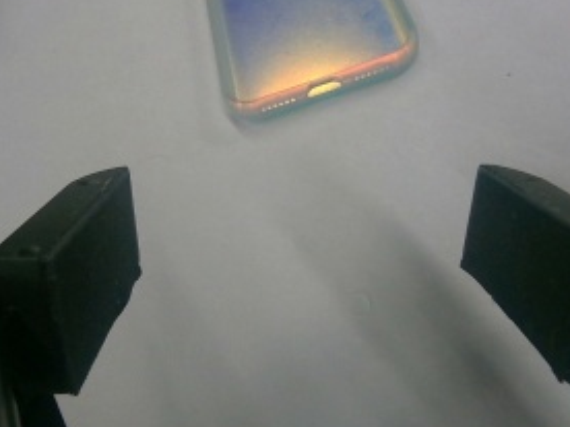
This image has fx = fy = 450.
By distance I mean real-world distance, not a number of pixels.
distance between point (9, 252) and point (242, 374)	3 in
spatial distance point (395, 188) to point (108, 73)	6 in
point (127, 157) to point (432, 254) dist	5 in
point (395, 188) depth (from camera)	6 in
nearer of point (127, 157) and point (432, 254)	point (432, 254)
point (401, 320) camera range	5 in
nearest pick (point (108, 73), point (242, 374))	point (242, 374)
